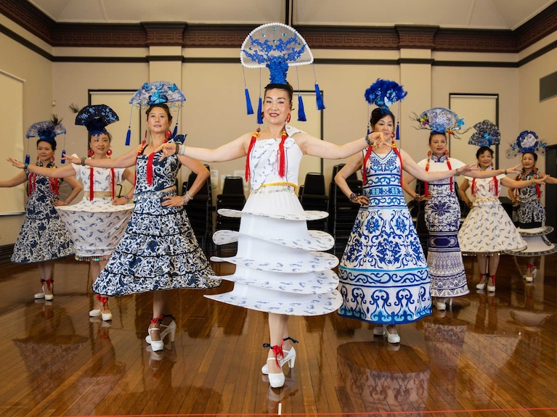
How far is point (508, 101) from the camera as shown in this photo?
9388 millimetres

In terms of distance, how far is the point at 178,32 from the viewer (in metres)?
8.95

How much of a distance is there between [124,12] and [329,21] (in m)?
3.80

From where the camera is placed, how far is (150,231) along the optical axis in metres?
3.03

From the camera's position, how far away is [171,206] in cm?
310

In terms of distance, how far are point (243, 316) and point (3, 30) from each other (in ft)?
20.6

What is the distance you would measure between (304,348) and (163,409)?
120cm

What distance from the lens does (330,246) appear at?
2579 millimetres

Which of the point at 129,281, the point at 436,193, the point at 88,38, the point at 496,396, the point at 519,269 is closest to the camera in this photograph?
the point at 496,396

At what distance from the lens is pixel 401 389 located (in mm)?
2454

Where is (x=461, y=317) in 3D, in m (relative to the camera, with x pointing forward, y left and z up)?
(4.03, -1.53, -0.91)

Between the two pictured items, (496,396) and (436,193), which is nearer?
(496,396)

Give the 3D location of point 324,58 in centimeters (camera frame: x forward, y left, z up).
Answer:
(919, -87, 286)

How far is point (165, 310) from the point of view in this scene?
10.7 feet

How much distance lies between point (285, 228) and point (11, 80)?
279 inches

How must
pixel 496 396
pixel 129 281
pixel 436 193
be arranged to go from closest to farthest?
pixel 496 396 → pixel 129 281 → pixel 436 193

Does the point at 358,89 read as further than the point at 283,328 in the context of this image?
Yes

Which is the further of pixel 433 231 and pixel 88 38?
pixel 88 38

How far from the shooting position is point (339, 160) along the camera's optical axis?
30.4ft

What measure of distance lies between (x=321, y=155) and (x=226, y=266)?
174 inches

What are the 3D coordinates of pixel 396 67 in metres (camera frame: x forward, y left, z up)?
(9.19, -2.24, 2.70)

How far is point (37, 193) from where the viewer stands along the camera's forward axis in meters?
4.74

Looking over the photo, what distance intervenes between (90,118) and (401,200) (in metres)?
2.53
